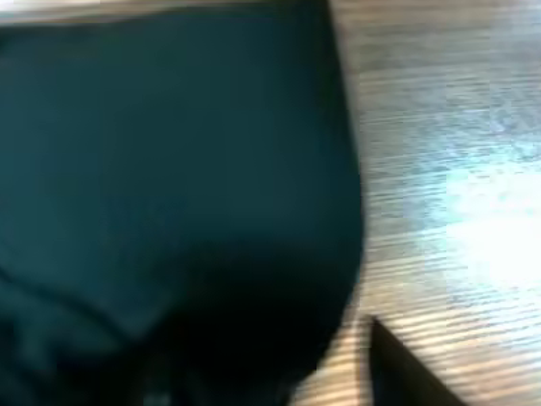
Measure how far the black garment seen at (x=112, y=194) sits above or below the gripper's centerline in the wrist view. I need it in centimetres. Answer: up by 0.6 cm
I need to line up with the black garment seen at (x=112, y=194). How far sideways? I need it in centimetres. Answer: left by 5.1 cm
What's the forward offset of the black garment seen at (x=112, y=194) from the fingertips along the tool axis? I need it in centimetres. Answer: 5.5 cm
